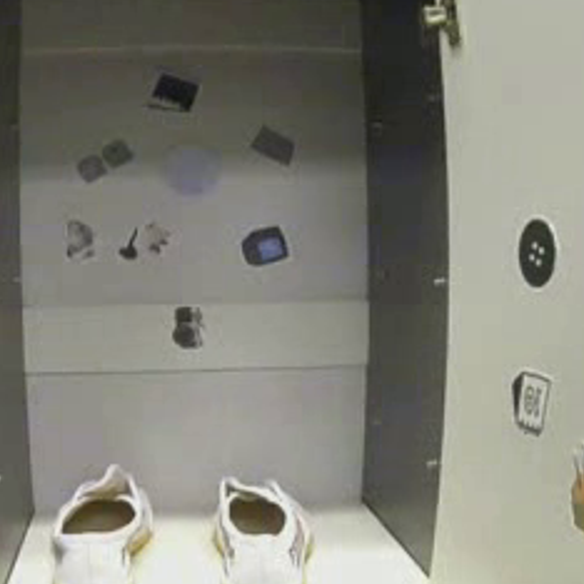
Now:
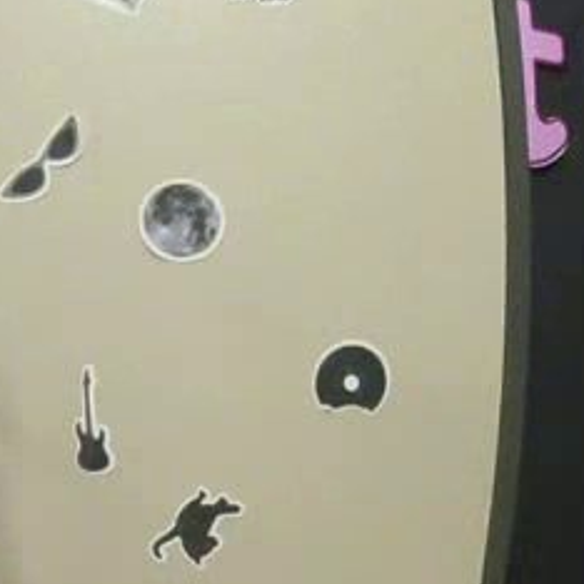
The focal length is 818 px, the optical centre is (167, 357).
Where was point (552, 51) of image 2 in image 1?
hidden
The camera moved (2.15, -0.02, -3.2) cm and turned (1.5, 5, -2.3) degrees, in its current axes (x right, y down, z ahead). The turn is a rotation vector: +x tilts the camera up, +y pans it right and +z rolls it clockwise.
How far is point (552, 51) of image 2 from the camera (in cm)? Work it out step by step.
Match in image 1: hidden, so can't triangulate
Depth by eye ≈ 104.3 cm
